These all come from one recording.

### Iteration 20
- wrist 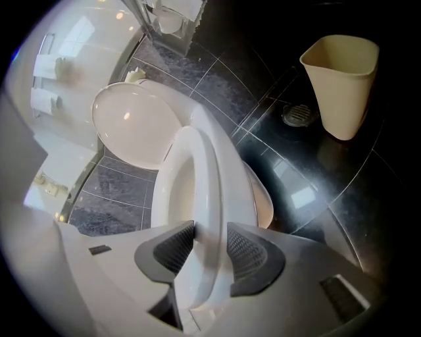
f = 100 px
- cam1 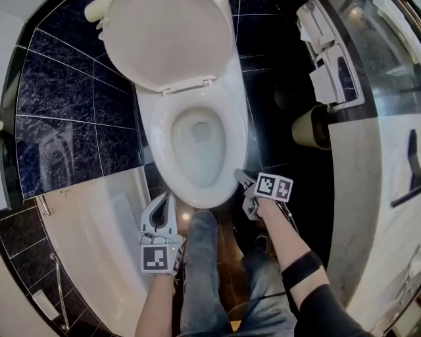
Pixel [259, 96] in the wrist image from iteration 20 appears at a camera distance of 550 millimetres.

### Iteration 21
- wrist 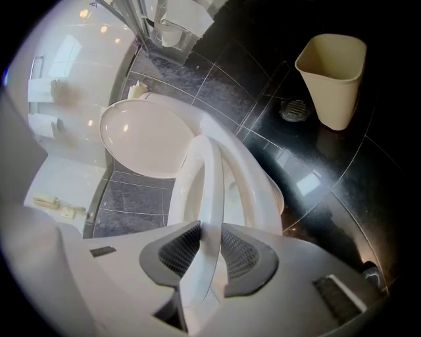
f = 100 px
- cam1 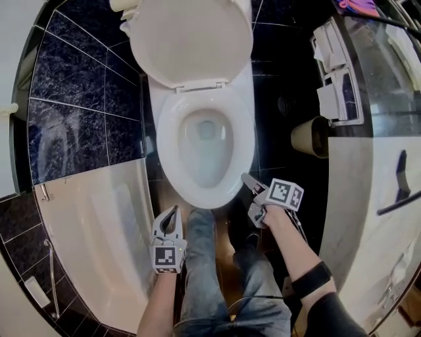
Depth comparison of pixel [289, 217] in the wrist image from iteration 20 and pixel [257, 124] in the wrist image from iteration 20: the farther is pixel [257, 124] in the wrist image from iteration 20.
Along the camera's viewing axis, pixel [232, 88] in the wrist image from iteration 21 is 518 millimetres out.
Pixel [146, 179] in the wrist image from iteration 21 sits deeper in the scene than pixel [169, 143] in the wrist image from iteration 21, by 343 millimetres.
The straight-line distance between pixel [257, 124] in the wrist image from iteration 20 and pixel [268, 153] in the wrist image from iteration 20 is 229 millimetres.
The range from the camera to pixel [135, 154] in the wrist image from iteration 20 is 395 millimetres.
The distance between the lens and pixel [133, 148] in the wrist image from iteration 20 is 379 millimetres.
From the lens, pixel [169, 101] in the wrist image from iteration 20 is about 302 millimetres away.
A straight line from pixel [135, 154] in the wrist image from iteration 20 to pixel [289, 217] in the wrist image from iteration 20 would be 727 millimetres long.
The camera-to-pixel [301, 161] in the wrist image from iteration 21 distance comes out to 374 millimetres.
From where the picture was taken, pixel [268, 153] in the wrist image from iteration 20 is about 468 millimetres away.
